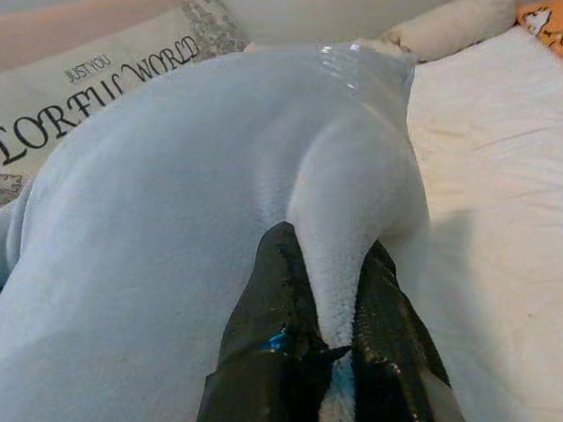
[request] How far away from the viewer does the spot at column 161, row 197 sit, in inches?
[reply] 4.5 inches
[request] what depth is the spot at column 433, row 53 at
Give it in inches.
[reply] 38.9 inches
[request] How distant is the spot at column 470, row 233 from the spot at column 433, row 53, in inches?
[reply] 29.4 inches
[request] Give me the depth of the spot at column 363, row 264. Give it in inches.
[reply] 2.8 inches
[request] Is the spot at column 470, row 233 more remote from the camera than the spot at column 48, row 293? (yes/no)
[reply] yes
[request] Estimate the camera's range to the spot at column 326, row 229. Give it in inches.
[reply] 2.9 inches
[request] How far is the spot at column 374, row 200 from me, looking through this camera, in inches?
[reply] 3.2 inches
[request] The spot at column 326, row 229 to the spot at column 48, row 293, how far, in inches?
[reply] 3.2 inches
